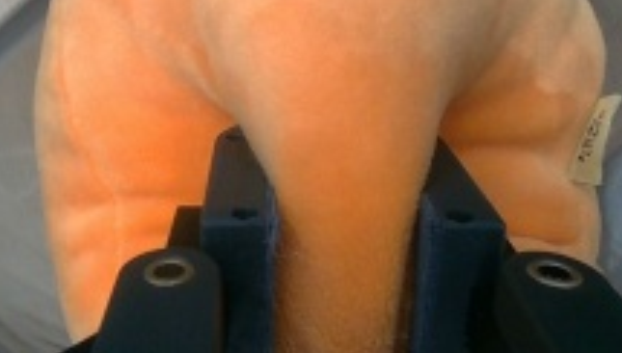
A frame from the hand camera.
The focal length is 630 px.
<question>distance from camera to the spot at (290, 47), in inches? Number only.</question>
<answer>3.0</answer>
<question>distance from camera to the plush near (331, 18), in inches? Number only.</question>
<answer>3.0</answer>
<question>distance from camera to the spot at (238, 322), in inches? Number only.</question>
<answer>3.0</answer>
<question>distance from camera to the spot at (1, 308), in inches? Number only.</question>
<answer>9.4</answer>
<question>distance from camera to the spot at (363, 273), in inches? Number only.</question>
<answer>3.2</answer>
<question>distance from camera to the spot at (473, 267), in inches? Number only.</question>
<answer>3.1</answer>
